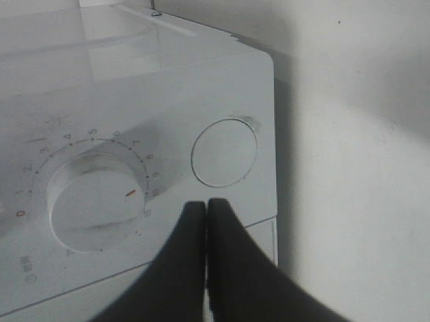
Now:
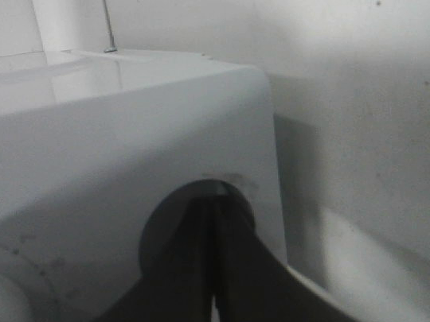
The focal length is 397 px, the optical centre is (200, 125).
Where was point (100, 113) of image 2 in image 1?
[175, 78]
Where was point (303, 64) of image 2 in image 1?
[296, 48]
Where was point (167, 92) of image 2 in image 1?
[212, 67]
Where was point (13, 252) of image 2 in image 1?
[129, 149]
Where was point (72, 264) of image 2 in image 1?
[156, 158]
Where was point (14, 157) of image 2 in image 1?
[132, 99]
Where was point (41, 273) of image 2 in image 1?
[141, 161]
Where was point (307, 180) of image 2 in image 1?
[293, 122]
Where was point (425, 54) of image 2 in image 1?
[358, 56]
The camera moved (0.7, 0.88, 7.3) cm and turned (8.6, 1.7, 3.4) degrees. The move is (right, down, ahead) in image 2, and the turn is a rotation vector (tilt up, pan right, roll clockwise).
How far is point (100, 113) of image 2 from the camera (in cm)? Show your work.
Match in image 1: (175, 78)
Lens distortion: small
Without the rotation = (175, 78) rotated by (-8.6, -1.7, -3.4) degrees = (162, 140)
Disparity in x = 162 - 100 = 62 px
Pixels from centre = 162 - 200 = -38 px
Depth = (focal length * move right - pixels from centre * move ahead) / disparity = (397 * 0.7 - (-38) * 7.3) / 62 = (277.9 - (-277.4)) / 62 = 555.3 / 62 = 9.0 cm
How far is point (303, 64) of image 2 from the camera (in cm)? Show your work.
Match in image 1: (296, 48)
Lens distortion: small
Without the rotation = (296, 48) rotated by (-8.6, -1.7, -3.4) degrees = (279, 104)
Disparity in y = 104 - 64 = 40 px
Pixels from centre = 104 - 125 = -21 px
Depth = (focal length * move down - pixels from centre * move ahead) / disparity = (397 * 0.88 - (-21) * 7.3) / 40 = (349.36 - (-153.3)) / 40 = 502.66 / 40 = 12.6 cm
